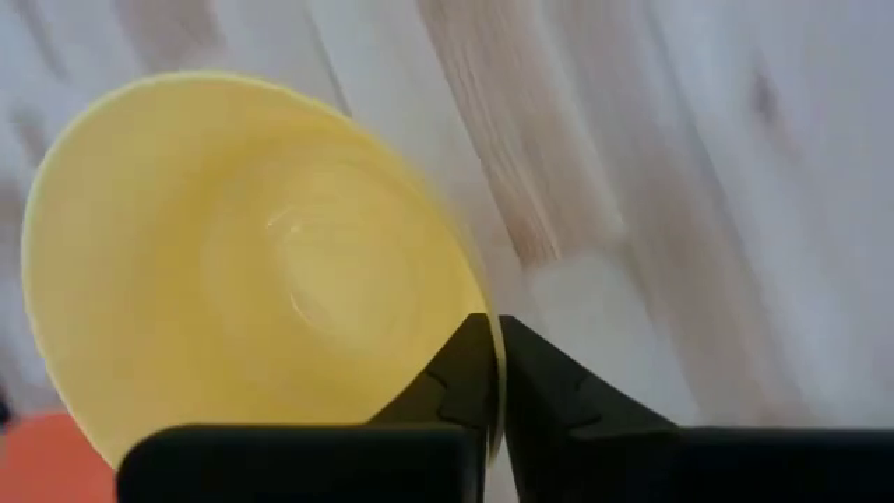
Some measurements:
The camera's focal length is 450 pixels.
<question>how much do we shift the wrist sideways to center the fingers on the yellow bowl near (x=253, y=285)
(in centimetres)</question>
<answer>left 7.5</answer>
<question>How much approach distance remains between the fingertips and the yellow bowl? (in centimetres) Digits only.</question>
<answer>3.7</answer>
